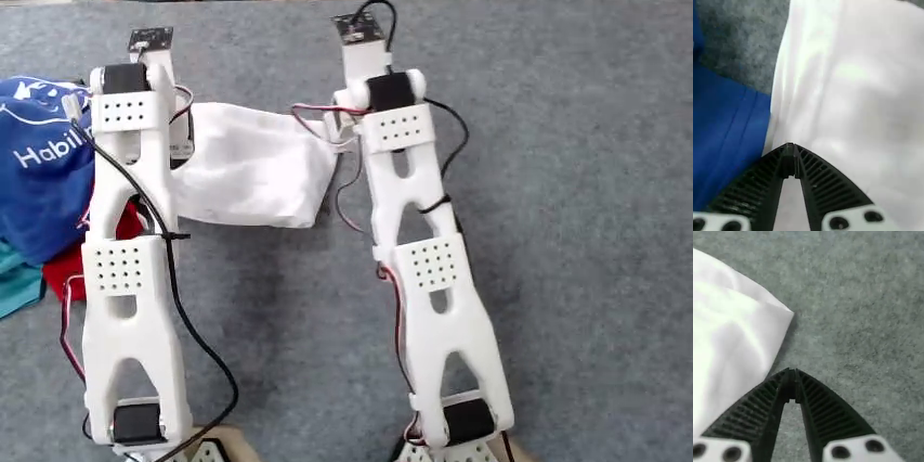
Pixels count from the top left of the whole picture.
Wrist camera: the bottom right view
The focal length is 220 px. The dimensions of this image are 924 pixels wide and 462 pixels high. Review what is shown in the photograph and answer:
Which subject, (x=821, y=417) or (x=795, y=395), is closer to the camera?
(x=821, y=417)

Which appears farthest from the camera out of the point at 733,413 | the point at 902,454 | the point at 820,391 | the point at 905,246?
the point at 902,454

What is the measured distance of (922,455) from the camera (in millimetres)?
171

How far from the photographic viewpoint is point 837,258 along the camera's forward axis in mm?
148

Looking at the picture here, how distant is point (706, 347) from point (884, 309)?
131 millimetres

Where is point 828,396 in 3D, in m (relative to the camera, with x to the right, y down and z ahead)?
(0.010, 0.025, 0.108)

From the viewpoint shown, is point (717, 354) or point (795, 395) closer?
point (795, 395)

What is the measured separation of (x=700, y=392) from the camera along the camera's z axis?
0.545ft

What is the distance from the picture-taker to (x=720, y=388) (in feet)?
0.54

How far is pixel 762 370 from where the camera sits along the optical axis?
0.533 ft

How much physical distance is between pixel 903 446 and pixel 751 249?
0.18m

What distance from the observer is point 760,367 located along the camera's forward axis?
0.16 m

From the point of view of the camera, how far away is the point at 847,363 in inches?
6.29

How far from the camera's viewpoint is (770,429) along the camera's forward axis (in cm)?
9.4

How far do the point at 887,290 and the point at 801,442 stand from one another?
13.0cm

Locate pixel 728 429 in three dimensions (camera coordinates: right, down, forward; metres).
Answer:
(-0.030, 0.032, 0.083)

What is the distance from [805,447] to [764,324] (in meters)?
0.10
